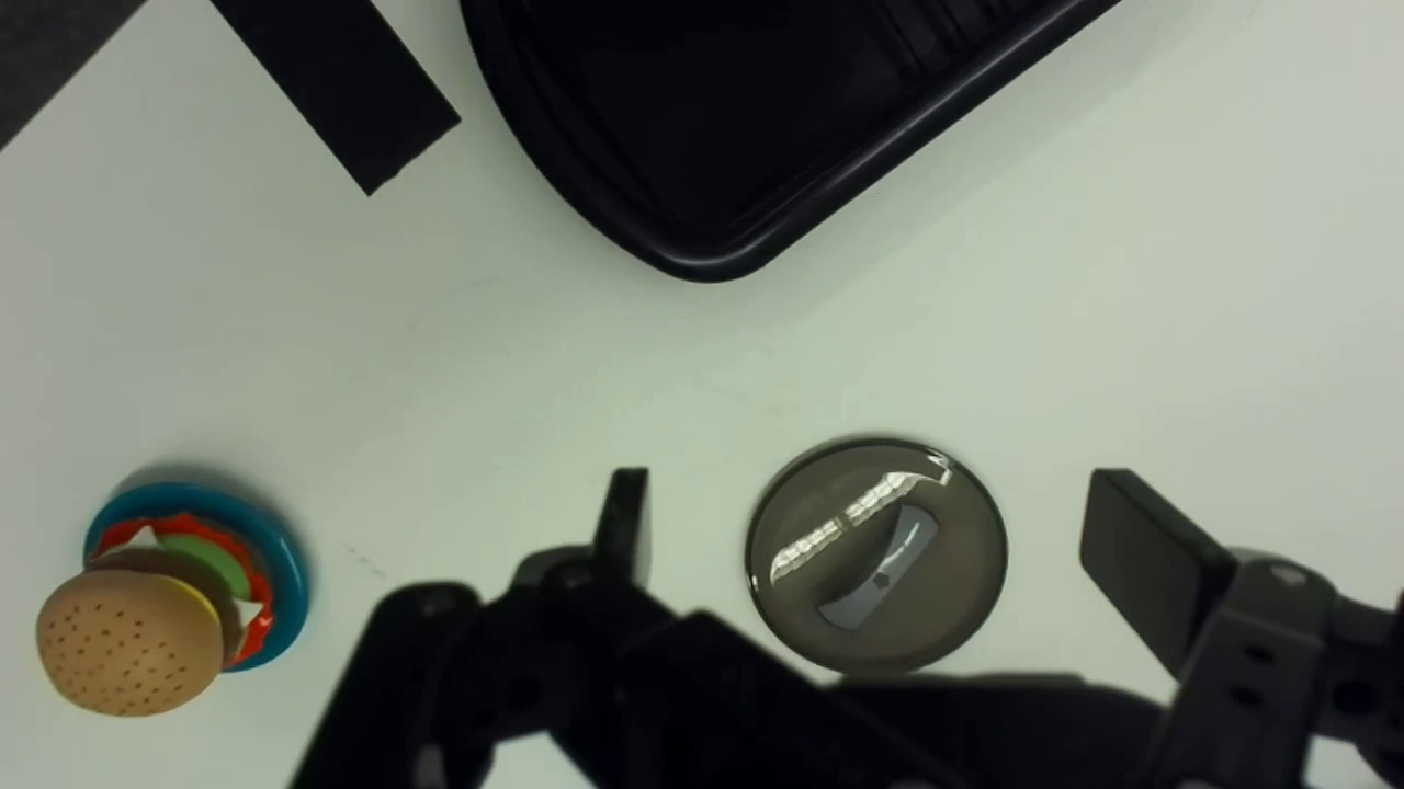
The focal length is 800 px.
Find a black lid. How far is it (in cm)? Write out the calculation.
Pixel: (874, 544)
Edge pixels: (746, 556), (1006, 556)
Apparent size = 1006 − 746 = 260 px
True size ≈ 11.4 cm
Distance = focal length × true size ÷ apparent size = 800 × 11.4 ÷ 260 = 35.1 cm
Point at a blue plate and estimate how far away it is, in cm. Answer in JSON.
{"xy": [168, 500], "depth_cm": 34.8}
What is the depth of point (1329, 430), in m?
0.336
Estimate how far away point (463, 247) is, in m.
0.329
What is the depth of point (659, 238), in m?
0.295
